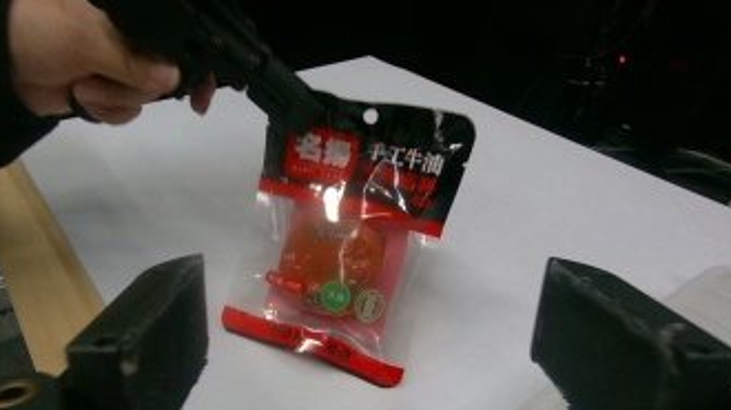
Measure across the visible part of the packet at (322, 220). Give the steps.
Real size ≈ 10.7 cm
Edges: (258, 201), (424, 251)
Size in the image = sqrt((424 - 258)^2 + (251 - 201)^2) = 173 px
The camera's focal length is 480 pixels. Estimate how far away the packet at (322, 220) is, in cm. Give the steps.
Depth = focal length * real size / size in the image = 480 * 10.7 / 173 = 29.7 cm
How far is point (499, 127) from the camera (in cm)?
55.6
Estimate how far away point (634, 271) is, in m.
0.364
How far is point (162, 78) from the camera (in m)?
0.254
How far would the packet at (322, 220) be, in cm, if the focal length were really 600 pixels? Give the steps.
Depth = focal length * real size / size in the image = 600 * 10.7 / 173 = 37.1 cm
